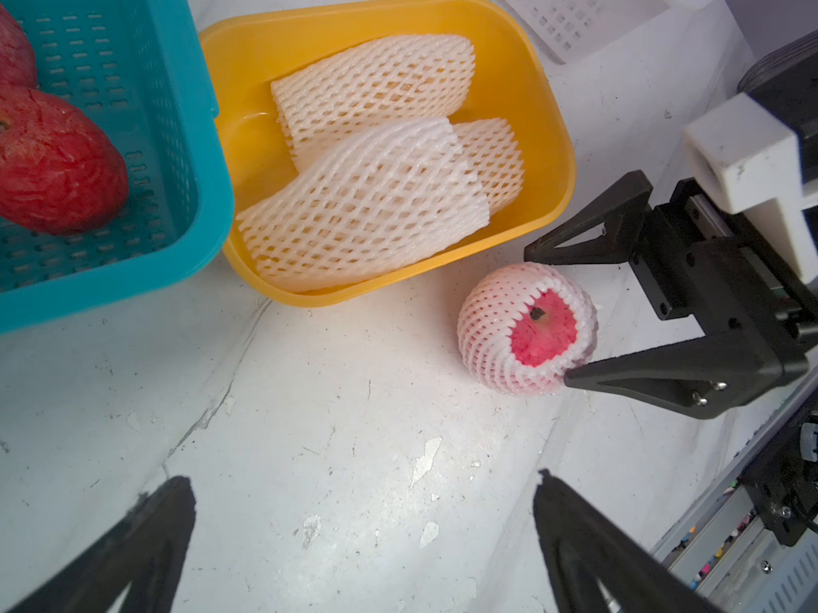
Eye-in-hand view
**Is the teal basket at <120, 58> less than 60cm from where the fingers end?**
Yes

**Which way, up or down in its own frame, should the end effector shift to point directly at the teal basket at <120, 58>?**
Up

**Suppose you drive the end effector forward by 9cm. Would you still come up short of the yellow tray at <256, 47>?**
Yes

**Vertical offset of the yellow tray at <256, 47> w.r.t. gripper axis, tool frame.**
Up by 12.3cm

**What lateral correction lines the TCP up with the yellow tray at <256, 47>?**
Left by 6.8cm

